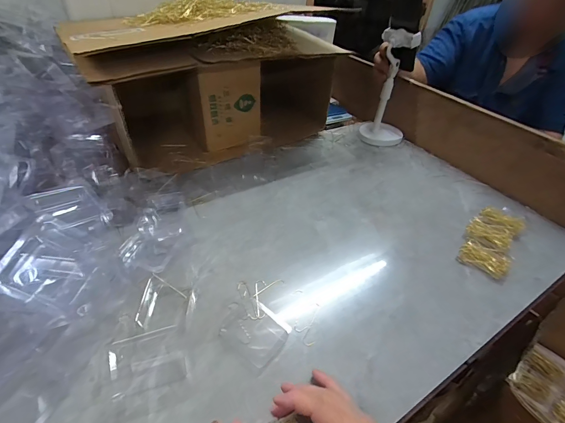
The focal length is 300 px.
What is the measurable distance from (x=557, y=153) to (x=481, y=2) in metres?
1.43

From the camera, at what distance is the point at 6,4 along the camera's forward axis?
2.324 feet

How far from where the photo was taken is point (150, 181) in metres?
0.56

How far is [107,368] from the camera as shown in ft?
1.17

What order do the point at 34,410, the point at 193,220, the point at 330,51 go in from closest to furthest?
the point at 34,410
the point at 193,220
the point at 330,51

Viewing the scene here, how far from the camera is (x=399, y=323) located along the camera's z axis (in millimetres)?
417

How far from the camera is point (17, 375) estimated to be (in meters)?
0.34

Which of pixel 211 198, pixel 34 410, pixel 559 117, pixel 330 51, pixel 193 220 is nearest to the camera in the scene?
pixel 34 410

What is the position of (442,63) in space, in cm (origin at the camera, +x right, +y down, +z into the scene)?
(60.0, -55.4, 113.2)

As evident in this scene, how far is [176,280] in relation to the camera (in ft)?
1.45

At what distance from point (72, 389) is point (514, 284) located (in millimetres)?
627

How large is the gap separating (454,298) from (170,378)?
0.41 meters

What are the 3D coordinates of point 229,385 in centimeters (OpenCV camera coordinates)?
(-6.0, 19.8, 34.7)

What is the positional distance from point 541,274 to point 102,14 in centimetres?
106.2

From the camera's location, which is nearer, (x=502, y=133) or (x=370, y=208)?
(x=370, y=208)

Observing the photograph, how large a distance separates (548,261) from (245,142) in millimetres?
663

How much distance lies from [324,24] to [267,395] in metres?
0.97

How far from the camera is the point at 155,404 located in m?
0.33

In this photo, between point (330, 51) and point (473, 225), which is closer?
point (473, 225)

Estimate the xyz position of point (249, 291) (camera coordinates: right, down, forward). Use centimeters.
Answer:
(-4.7, 11.6, 44.2)

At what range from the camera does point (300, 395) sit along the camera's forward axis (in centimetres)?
28.4

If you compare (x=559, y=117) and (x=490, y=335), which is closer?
(x=490, y=335)

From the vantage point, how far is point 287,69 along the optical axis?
78.5 cm
